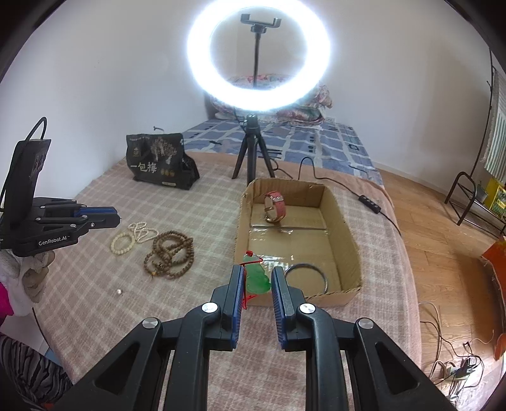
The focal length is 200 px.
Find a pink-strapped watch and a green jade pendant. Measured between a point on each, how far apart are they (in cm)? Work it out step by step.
Pink-strapped watch: at (274, 209), depth ≈ 35.1 cm
Green jade pendant: at (257, 281), depth ≈ 12.0 cm
Gap in the image plane ≈ 6.9 cm
Depth gap = 35.1 - 12.0 = 23.1 cm
Straight-line distance = √(gap in the image plane² + depth gap²) = √(6.9² + 23.1²) = 24.1 cm
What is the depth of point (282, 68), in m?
1.189
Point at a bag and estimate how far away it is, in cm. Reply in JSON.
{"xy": [157, 159], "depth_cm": 46.4}
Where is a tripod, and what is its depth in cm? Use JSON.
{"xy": [253, 137], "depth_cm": 39.9}
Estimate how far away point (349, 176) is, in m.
0.572
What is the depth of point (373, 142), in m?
1.358
